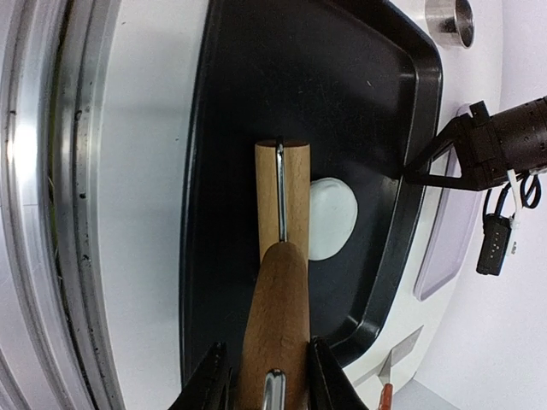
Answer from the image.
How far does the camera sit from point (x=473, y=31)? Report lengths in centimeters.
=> About 24.6 centimeters from the camera.
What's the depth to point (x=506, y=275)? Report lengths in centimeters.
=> Depth: 50.5 centimeters.
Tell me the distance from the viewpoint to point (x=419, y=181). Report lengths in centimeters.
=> Maybe 25.9 centimeters.
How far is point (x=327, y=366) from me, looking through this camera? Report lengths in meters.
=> It's 0.075 meters away.
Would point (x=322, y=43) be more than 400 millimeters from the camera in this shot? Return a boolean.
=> False
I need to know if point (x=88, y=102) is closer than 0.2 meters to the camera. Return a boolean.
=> True
